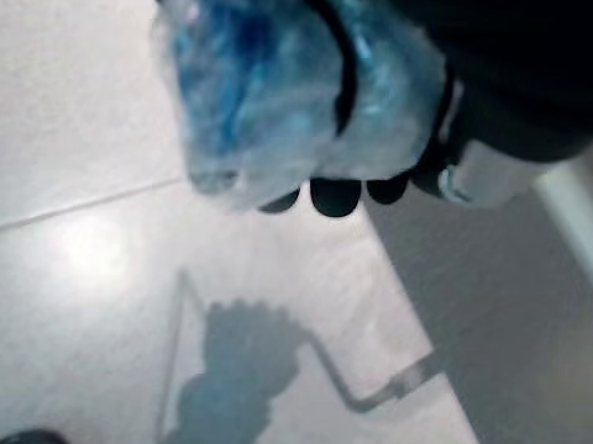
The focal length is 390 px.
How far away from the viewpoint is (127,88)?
42.8 cm

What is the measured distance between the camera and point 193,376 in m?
0.363

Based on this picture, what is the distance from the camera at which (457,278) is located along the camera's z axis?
491 mm

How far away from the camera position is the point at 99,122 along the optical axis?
407 mm

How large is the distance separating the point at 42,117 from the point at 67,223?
112 millimetres

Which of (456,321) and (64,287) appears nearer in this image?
(64,287)

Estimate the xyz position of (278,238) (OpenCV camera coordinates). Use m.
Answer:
(-0.020, 0.018, 0.431)

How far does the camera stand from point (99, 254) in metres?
0.370

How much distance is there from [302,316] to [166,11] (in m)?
0.364

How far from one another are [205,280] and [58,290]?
12.3cm

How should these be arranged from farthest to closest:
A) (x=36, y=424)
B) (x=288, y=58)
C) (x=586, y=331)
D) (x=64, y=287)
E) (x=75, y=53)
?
(x=586, y=331), (x=75, y=53), (x=64, y=287), (x=36, y=424), (x=288, y=58)

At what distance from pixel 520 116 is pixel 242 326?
1.169ft

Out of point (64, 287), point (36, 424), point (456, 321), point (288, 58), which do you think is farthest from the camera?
point (456, 321)

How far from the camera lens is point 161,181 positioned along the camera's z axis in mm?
408

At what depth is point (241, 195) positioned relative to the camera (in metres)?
0.083

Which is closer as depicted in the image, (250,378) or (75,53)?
(250,378)

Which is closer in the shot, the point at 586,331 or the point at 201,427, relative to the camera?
the point at 201,427

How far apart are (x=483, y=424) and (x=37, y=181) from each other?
0.535 m

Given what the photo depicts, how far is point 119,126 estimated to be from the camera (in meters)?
0.413

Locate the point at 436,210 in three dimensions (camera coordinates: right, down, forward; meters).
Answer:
(0.190, -0.016, 0.511)

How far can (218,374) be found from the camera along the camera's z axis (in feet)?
1.213

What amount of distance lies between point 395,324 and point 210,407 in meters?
0.216

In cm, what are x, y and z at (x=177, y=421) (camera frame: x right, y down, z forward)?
(-10.4, 17.5, 34.9)
